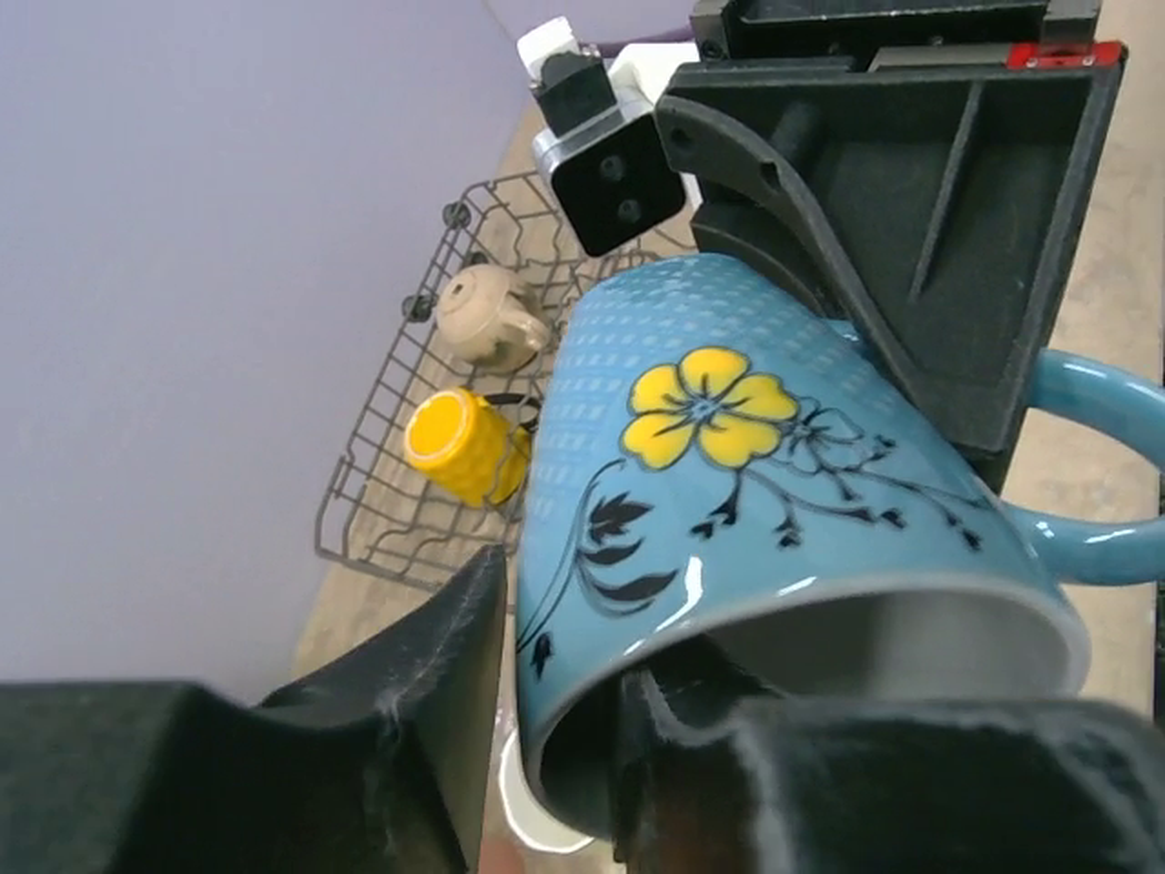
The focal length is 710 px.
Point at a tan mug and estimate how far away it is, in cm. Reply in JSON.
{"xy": [492, 323], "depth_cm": 67.3}
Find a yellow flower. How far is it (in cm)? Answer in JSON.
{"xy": [718, 405], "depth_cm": 11.4}
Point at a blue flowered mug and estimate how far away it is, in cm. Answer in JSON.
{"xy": [738, 490], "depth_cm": 10.0}
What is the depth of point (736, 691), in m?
0.07
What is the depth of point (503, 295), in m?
0.68
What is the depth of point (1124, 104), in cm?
52.8
